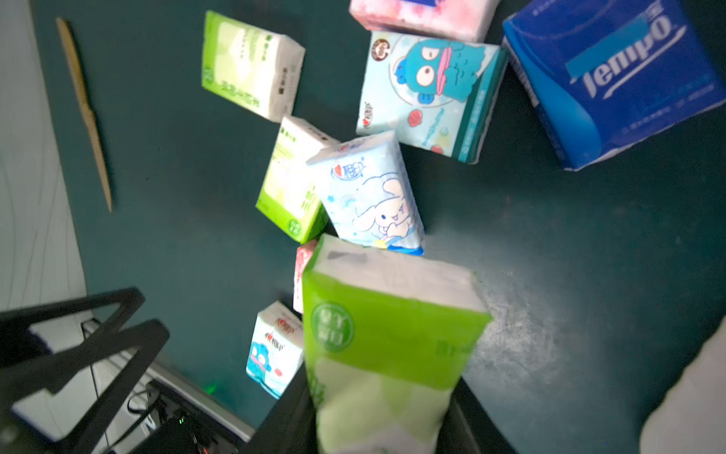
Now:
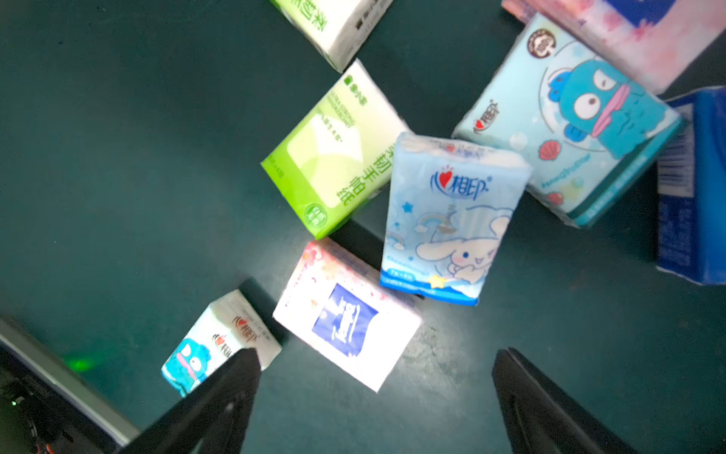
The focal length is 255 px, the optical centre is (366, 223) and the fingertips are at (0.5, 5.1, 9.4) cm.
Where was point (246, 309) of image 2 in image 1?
[285, 312]
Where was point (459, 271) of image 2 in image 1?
[388, 231]
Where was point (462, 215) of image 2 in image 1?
[362, 189]
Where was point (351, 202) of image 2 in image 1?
[311, 209]
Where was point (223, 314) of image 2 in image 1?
[268, 318]
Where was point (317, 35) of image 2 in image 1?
[258, 110]
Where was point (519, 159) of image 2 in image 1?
[389, 134]
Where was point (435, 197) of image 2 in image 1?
[341, 184]
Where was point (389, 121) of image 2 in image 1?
[313, 145]
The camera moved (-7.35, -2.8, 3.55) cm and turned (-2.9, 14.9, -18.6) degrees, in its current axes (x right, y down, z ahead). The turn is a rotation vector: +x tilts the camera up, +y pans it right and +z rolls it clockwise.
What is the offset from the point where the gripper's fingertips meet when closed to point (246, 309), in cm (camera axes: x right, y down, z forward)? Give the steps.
In image 1: (285, 312)
Lens distortion: small
Without the rotation = (285, 312) rotated by (2.9, -14.9, 18.6) degrees = (180, 264)
Disparity in x = 180 - 246 = -66 px
Pixels from centre = 180 - 366 = -186 px
Depth = (focal length × move right - pixels from centre × move ahead) / disparity = (255 × (-7.35) - (-186) × 3.55) / (-66) = (-1874.25 - (-660.3)) / (-66) = -1213.95 / (-66) = 18.4 cm
Right of the camera ≈ -8.7 cm
Down from the camera ≈ 5.8 cm
Offset = (right, down, depth) - fingertips = (-8.7, 5.8, 18.4) - (0.5, 5.1, 9.4) = (-9.2, 0.7, 9.0) cm
Between the fingers? no
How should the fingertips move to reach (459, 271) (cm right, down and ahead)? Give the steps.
In image 1: (388, 231)
Lens distortion: small
Without the rotation = (388, 231) rotated by (2.9, -14.9, 18.6) degrees = (321, 214)
Disparity in x = 321 - 459 = -138 px
Pixels from centre = 321 - 366 = -45 px
Depth = (focal length × move right - pixels from centre × move ahead) / disparity = (255 × (-7.35) - (-45) × 3.55) / (-138) = (-1874.25 - (-159.75)) / (-138) = -1714.5 / (-138) = 12.4 cm
Right of the camera ≈ 4.6 cm
Down from the camera ≈ 2.2 cm
Offset = (right, down, depth) - fingertips = (4.6, 2.2, 12.4) - (0.5, 5.1, 9.4) = (4.1, -2.9, 3.0) cm
Between the fingers? no
